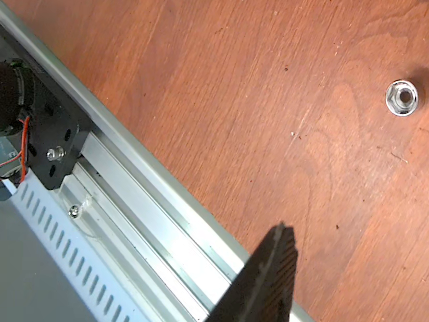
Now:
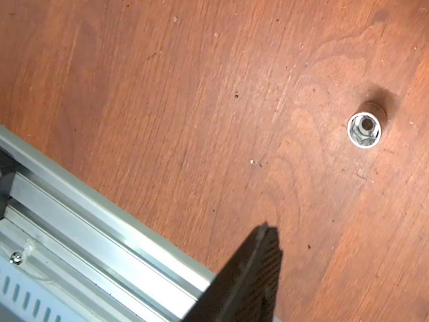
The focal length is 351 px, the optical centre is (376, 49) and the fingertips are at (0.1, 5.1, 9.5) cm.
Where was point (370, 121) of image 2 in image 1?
[408, 93]
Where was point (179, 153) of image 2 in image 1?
[228, 121]
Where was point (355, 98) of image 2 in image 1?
[395, 75]
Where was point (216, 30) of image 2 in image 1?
[276, 8]
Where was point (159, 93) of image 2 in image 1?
[219, 64]
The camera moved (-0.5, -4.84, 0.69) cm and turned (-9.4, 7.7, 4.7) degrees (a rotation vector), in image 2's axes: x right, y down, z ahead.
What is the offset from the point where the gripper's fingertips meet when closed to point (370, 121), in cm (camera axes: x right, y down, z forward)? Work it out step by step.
In image 1: (408, 93)
Lens distortion: small
Corrected for the turn = (408, 93) rotated by (9.4, -7.7, -4.7) degrees = (362, 34)
Disparity in y = 34 − 121 = -87 px
Pixels from centre = 34 − 49 = -15 px
Depth = (focal length × move down − pixels from centre × move ahead) / disparity = (351 × (-4.84) − (-15) × 0.69) / (-87) = (-1698.84 − (-10.35)) / (-87) = -1688.49 / (-87) = 19.4 cm
Right of the camera ≈ -0.4 cm
Down from the camera ≈ 3.7 cm
Offset = (right, down, depth) − fingertips = (-0.4, 3.7, 19.4) − (0.1, 5.1, 9.5) = (-0.5, -1.4, 9.9) cm
Between the fingers? no
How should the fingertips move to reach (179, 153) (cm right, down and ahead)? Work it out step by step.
In image 1: (228, 121)
Lens distortion: small
Corrected for the turn = (228, 121) rotated by (9.4, -7.7, -4.7) degrees = (178, 80)
Disparity in y = 80 − 153 = -73 px
Pixels from centre = 80 − 49 = 31 px
Depth = (focal length × move down − pixels from centre × move ahead) / disparity = (351 × (-4.84) − 31 × 0.69) / (-73) = (-1698.84 − 21.39) / (-73) = -1720.23 / (-73) = 23.6 cm
Right of the camera ≈ -13.3 cm
Down from the camera ≈ 6.5 cm
Offset = (right, down, depth) − fingertips = (-13.3, 6.5, 23.6) − (0.1, 5.1, 9.5) = (-13.4, 1.4, 14.1) cm
Between the fingers? no
